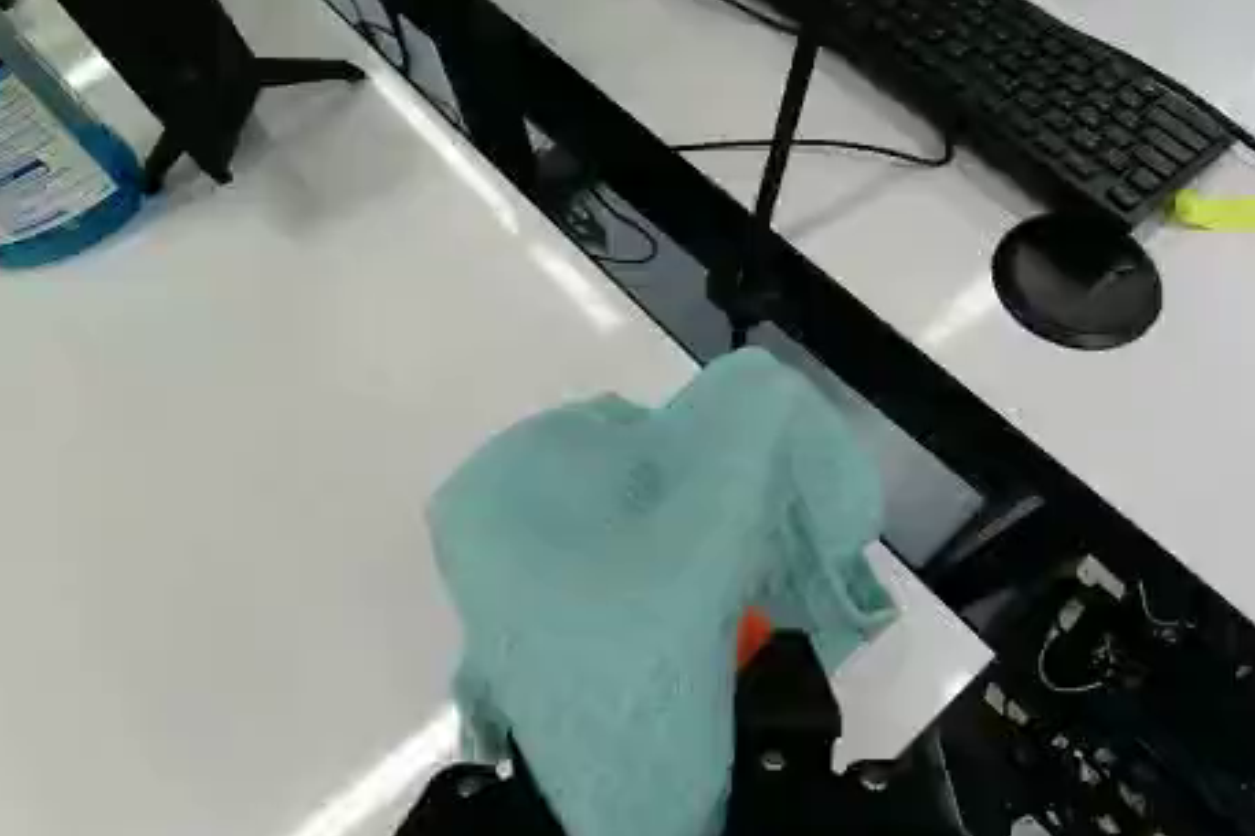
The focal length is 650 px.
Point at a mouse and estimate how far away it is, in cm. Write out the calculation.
Position in the image: (1072, 275)
Endpoints: (993, 282), (1160, 282)
Span in pixels = 1160 − 993 = 167 px
Actual span ≈ 9.2 cm
Distance = focal length × actual span ÷ span in pixels = 650 × 9.2 ÷ 167 = 35.8 cm
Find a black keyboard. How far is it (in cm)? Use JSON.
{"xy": [1053, 105], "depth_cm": 36.9}
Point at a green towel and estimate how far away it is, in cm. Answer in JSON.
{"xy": [609, 535], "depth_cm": 14.4}
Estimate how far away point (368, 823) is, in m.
0.280
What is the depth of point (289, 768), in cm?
28.8
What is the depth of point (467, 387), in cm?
35.1
